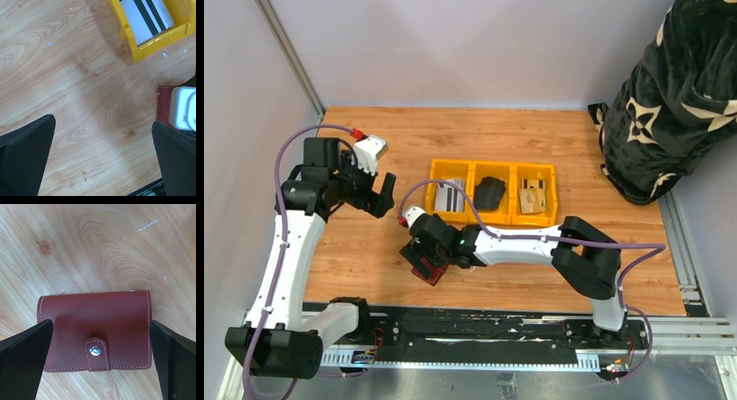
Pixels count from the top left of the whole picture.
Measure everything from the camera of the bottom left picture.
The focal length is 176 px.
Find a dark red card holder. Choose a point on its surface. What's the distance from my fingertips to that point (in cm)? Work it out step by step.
Where the fingertips would meet: at (100, 324), depth ~ 14.9 cm
Dark red card holder: at (95, 322), depth ~ 16.0 cm
Ahead = object depth - fingertip depth = 16.0 - 14.9 = 1.1 cm
Right of the fingertips ~ -0.5 cm
Down from the fingertips ~ 0.0 cm
Distance = sqrt(ahead**2 + right**2 + down**2) = sqrt(1.1**2 + (-0.5)**2 + 0.0**2) = 1.2 cm
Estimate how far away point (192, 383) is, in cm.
7.4
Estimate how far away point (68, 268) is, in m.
0.178
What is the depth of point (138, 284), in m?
0.178
